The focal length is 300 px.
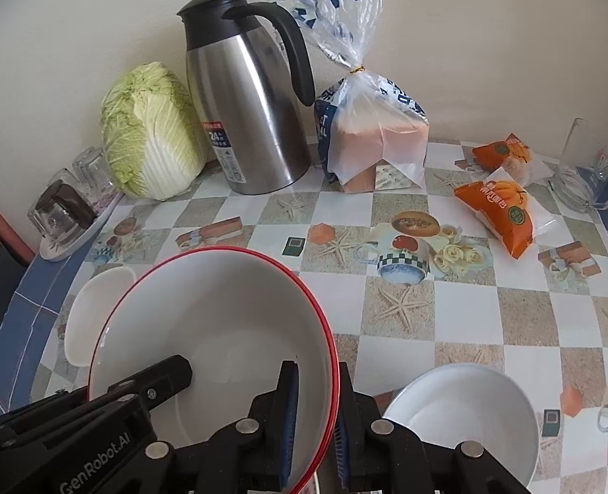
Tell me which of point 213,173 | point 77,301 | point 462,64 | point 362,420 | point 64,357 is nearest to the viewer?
point 362,420

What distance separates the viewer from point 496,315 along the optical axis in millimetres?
223

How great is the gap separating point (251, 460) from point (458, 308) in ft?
0.772

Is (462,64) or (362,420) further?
(462,64)

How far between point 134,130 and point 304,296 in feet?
1.140

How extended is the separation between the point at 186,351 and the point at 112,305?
217mm

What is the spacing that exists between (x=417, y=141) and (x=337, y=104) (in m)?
0.092

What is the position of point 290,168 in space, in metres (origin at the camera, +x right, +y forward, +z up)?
(-0.018, 0.384, 0.105)

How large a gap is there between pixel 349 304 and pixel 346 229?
0.091 meters

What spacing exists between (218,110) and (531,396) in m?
0.427

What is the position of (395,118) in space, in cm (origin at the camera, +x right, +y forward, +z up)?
(9.2, 27.5, 13.6)

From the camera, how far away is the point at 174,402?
0.135 meters

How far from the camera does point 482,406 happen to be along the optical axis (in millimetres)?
153

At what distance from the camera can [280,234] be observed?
33.3 centimetres

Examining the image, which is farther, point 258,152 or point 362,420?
point 258,152

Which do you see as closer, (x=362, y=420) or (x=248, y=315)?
(x=362, y=420)

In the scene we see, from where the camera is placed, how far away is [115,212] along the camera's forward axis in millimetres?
460

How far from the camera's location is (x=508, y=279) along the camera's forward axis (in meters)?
0.243

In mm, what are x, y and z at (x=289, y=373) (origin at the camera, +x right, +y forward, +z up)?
(-6, 100, -46)

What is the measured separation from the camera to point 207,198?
417mm

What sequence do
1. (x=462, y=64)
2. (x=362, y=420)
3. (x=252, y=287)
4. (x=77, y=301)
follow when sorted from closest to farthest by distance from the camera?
1. (x=362, y=420)
2. (x=252, y=287)
3. (x=77, y=301)
4. (x=462, y=64)

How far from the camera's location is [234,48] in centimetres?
26.3

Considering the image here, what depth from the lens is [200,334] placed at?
151 millimetres
